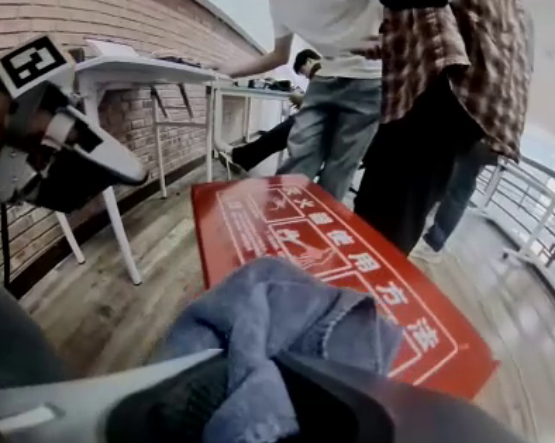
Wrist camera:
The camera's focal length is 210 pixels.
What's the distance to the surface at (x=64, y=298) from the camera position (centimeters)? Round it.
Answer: around 58 cm
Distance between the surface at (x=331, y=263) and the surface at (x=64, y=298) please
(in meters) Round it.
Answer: around 1.02 m
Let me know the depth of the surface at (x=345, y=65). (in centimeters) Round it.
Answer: around 76 cm
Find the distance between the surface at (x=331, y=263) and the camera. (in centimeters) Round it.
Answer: around 18 cm
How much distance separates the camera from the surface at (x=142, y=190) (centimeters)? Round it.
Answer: around 131 cm
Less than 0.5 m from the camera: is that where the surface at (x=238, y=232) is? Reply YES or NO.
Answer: YES
